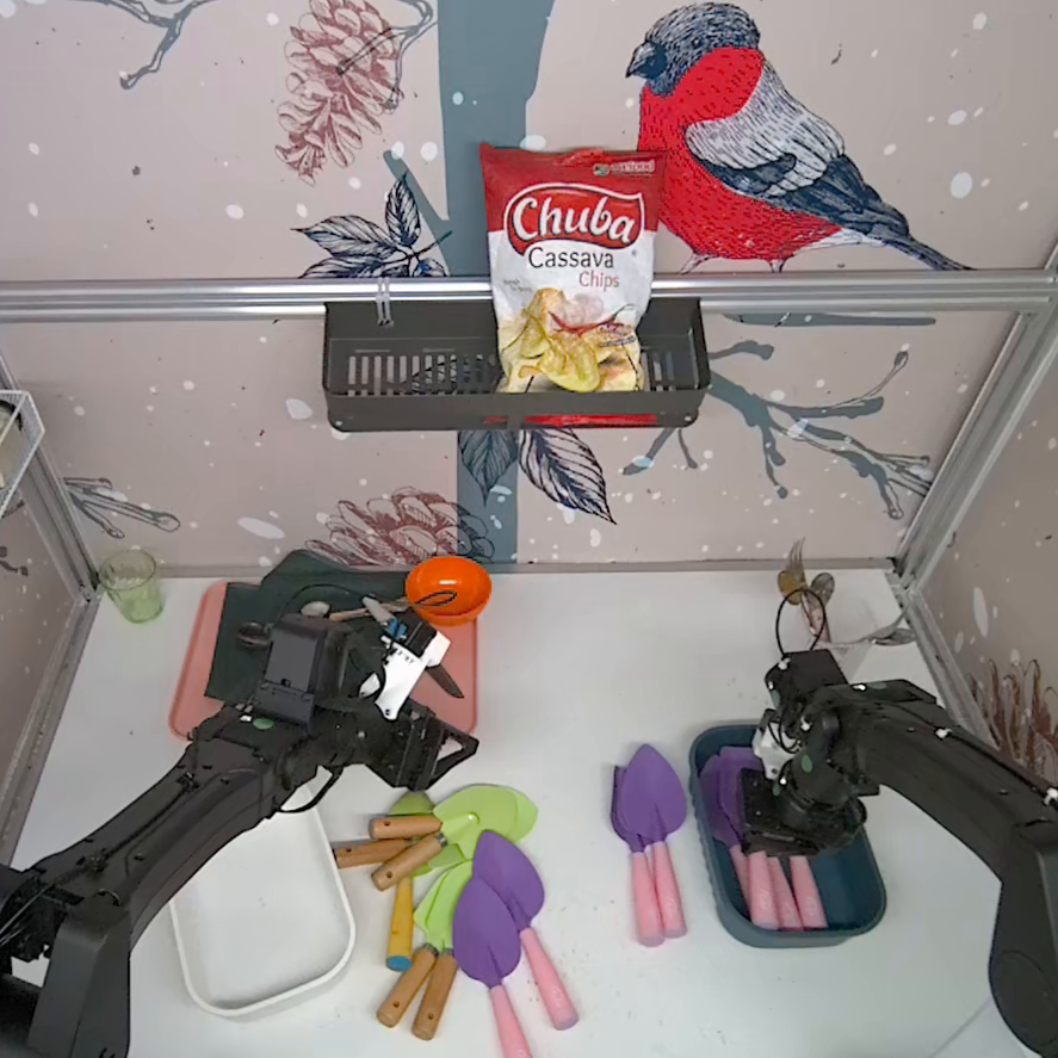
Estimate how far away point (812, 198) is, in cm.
90.4
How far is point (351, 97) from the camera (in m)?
0.833
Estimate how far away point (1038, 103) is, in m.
0.833
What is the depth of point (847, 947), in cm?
88.5
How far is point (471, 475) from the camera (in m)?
1.182
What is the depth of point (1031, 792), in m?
0.533
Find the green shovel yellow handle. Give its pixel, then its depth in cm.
(397, 954), 84.8 cm
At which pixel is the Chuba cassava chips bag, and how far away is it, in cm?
(569, 234), 83.4 cm
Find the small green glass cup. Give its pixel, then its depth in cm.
(131, 575), 118.0 cm
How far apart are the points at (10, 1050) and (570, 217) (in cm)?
79.8
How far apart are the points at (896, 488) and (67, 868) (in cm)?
115.8
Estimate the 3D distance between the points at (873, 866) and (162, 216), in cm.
100.2
